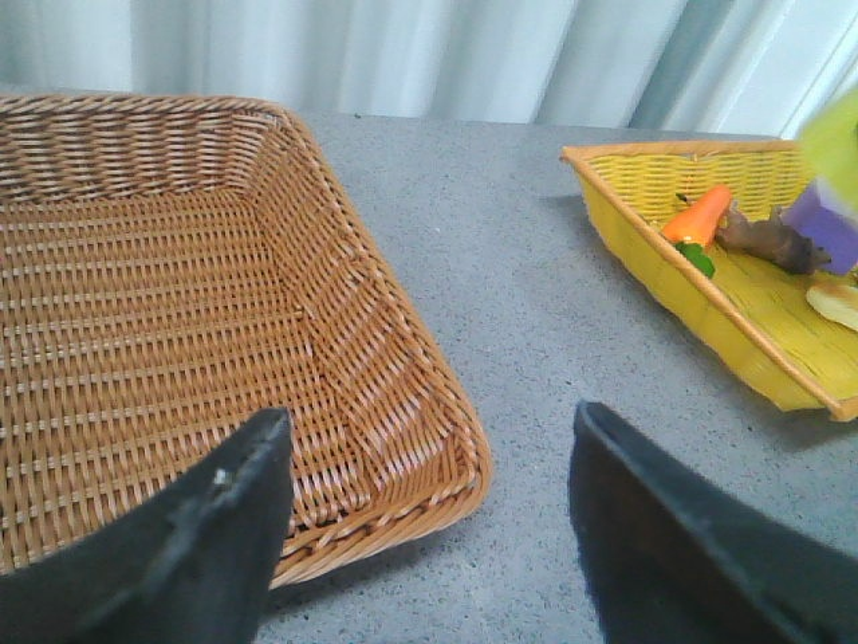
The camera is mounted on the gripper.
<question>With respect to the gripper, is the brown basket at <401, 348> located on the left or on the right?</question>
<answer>Left.</answer>
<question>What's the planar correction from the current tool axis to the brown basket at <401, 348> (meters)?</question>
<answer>0.011 meters to the left, 0.068 meters down.</answer>
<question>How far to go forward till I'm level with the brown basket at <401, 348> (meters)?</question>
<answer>0.202 meters.</answer>
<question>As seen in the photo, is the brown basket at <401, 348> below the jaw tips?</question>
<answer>No.</answer>
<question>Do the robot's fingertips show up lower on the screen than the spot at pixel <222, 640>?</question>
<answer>No.</answer>
